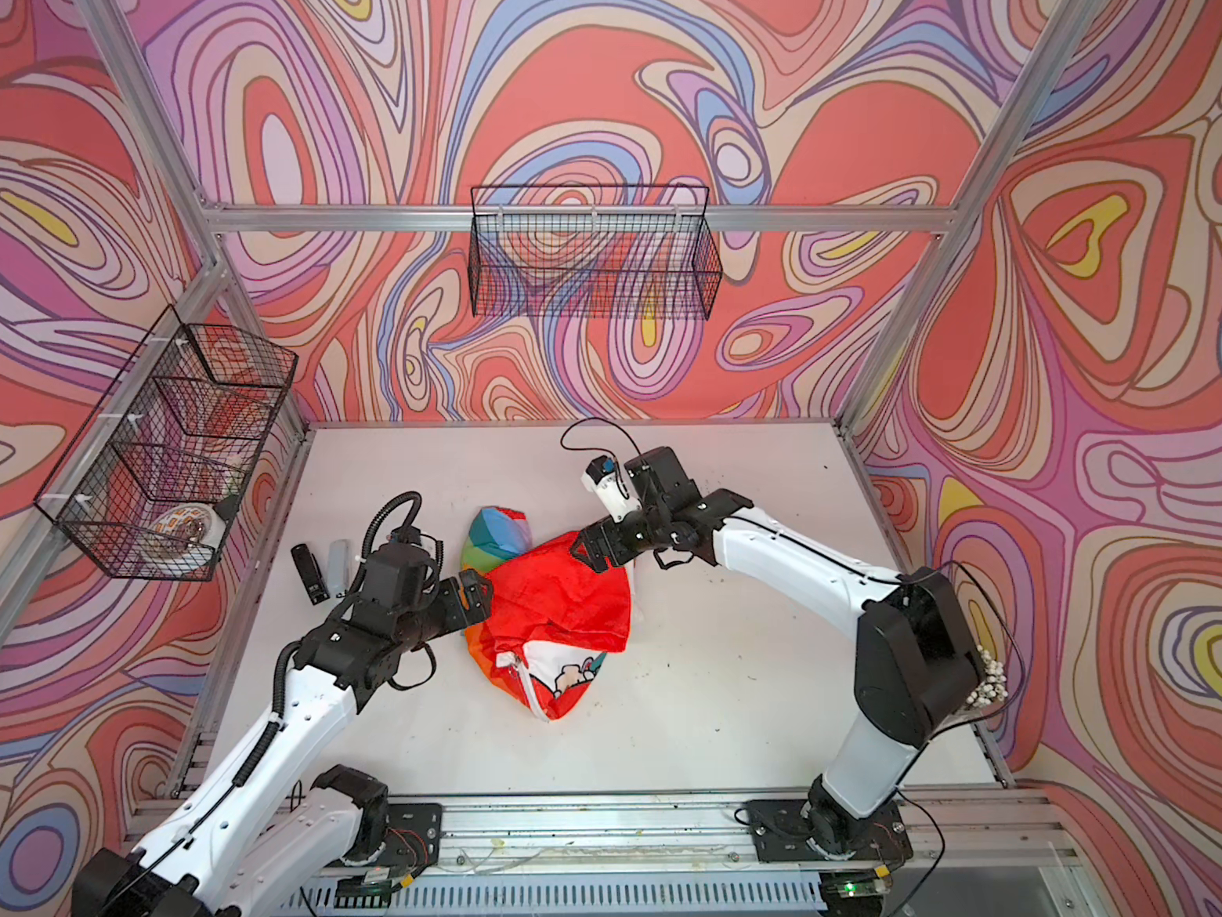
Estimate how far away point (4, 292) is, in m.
0.59
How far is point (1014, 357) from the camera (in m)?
0.81
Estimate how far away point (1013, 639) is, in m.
0.82
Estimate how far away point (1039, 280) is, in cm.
77.4
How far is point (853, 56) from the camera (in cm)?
76.9
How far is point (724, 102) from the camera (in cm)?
81.8
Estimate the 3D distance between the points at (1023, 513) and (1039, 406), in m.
0.15
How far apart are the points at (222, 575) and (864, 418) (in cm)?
128.9
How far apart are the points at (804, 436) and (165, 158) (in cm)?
123.2
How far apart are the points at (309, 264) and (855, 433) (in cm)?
114.3
